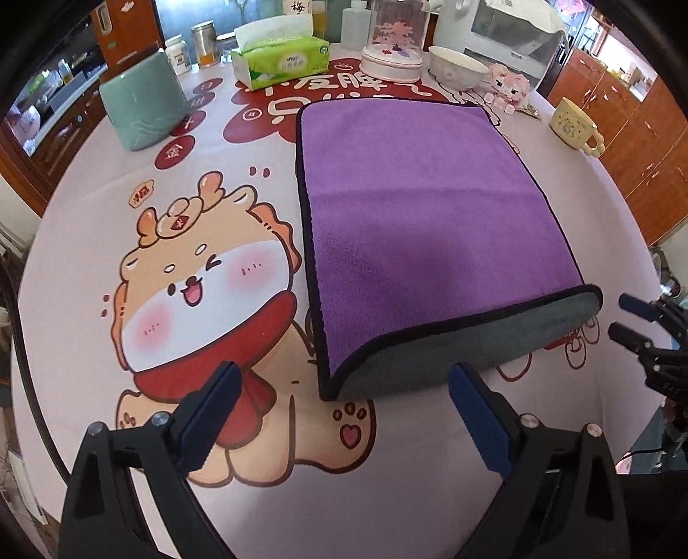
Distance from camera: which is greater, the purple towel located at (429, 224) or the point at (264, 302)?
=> the purple towel located at (429, 224)
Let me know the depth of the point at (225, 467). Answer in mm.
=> 136 mm
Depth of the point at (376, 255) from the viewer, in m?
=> 0.193 m
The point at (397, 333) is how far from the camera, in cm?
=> 15.2 cm
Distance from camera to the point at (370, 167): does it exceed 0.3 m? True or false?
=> false
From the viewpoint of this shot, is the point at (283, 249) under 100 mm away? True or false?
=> false
